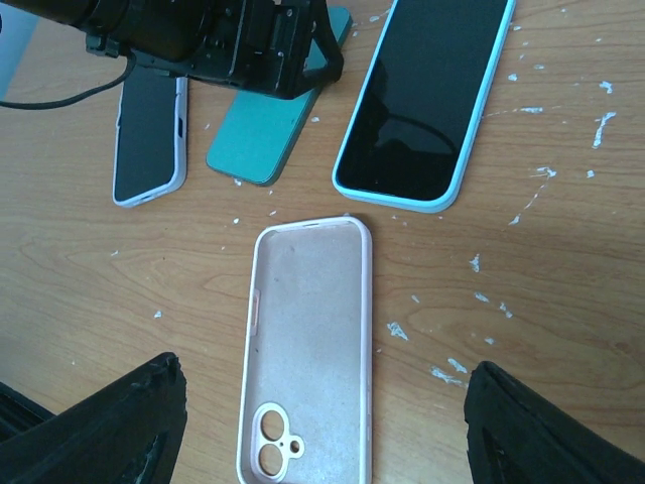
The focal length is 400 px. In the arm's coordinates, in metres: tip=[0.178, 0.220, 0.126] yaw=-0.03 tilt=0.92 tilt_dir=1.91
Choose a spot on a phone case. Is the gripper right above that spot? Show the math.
Phone case: at (307, 358)
Spot straight below the gripper: (432, 378)
Gap right in the picture ≈ -0.068 m
Gap up in the picture ≈ 0.011 m
Picture right, in the arm's axes = (cos(yaw), sin(yaw)) = (cos(-0.03), sin(-0.03)) = (1.000, -0.030)
Picture up, in the arm's axes = (-sin(yaw), cos(yaw)) = (0.030, 1.000)
Move = gap right * picture right + gap up * picture up = -0.068 * (1.000, -0.030) + 0.011 * (0.030, 1.000) = (-0.068, 0.013) m
Target = tip + move = (0.178, 0.220) + (-0.068, 0.013) = (0.110, 0.233) m
Length of the move = sqrt((-0.068)^2 + 0.013^2) = 0.069 m
Lined up (within 0.02 m)? 0.069 >= 0.02, so no
